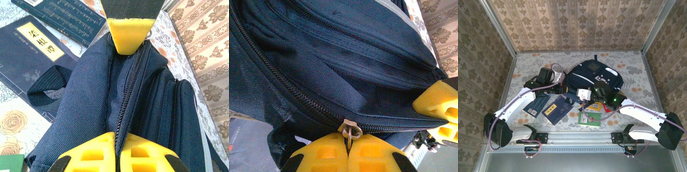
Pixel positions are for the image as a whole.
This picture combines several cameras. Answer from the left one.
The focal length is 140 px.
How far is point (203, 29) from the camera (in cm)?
58.8
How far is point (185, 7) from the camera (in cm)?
66.4
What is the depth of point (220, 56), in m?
0.527
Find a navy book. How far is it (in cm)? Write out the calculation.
Position in the image: (32, 53)
Opposite edges: (4, 83), (50, 32)
Apparent size = √((50 − 4)² + (83 − 32)²) = 69 px
Actual size ≈ 13.3 cm
Depth = focal length × actual size ÷ apparent size = 140 × 13.3 ÷ 69 = 27.0 cm
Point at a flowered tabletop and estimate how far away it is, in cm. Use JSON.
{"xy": [14, 121], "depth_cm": 21.4}
